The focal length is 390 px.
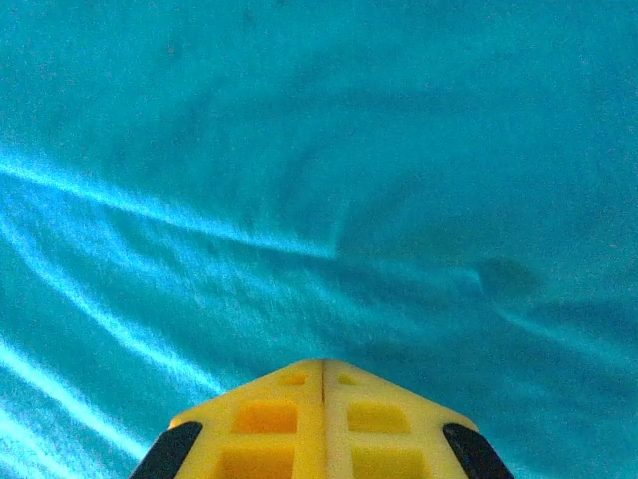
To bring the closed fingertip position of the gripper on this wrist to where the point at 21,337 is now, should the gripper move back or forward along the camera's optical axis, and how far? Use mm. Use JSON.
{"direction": "forward", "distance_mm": 25}

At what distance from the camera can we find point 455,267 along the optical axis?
0.085 metres

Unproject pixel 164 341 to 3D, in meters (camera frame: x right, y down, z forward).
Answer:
(-0.042, 0.028, 0.108)

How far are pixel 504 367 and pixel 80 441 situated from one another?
0.133 meters

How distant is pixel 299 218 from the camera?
0.291ft

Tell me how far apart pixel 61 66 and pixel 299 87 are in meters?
0.058

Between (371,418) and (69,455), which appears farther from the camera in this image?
(69,455)

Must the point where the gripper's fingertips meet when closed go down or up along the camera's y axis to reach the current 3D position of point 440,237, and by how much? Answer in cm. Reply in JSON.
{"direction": "up", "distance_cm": 3.4}

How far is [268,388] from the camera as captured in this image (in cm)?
7.6

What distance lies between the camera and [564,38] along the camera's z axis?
71 millimetres

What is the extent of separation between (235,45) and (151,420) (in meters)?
0.108

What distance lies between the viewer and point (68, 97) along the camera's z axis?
0.094m

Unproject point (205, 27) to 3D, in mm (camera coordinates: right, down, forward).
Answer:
(-24, -45, 83)

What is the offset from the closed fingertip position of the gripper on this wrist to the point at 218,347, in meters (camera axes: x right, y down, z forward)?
(-0.028, -0.005, 0.010)

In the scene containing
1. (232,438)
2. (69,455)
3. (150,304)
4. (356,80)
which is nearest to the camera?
(232,438)

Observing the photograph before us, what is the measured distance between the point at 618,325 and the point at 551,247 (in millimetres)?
25

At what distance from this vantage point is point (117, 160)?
95mm

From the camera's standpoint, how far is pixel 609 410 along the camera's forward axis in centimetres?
9.1

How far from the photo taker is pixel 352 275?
0.091m

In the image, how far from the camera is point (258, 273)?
9.5cm

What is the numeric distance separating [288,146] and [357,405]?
0.177ft

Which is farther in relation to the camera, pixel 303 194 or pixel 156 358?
pixel 156 358

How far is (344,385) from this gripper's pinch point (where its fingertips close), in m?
0.018

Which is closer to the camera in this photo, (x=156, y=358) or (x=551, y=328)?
(x=551, y=328)

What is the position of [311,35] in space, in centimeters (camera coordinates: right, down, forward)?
(-0.1, -4.1, 7.9)

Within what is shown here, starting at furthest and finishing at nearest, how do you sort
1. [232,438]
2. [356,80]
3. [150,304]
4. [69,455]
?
1. [69,455]
2. [150,304]
3. [356,80]
4. [232,438]

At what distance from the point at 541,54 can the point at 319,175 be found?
0.048 metres
